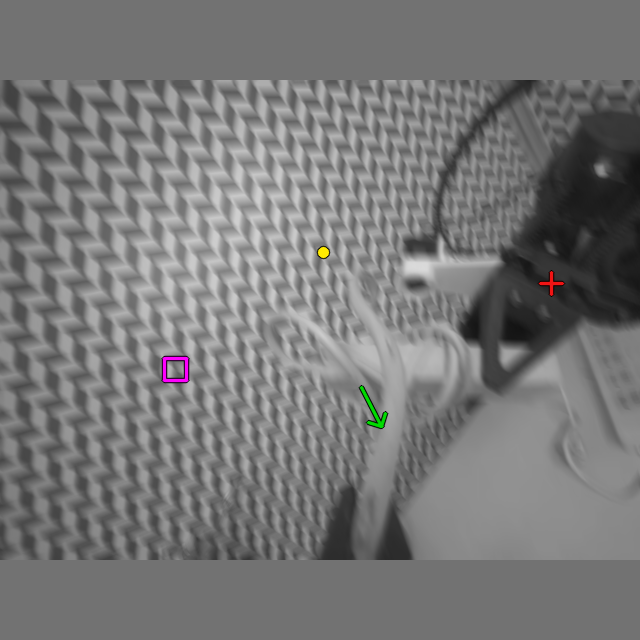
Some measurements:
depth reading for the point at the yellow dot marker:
50 centimeters
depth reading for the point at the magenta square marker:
46 centimeters
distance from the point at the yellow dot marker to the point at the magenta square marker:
31 centimeters
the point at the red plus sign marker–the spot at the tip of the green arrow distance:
19 centimeters
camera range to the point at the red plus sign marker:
18 centimeters
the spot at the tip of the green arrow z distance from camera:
7 centimeters
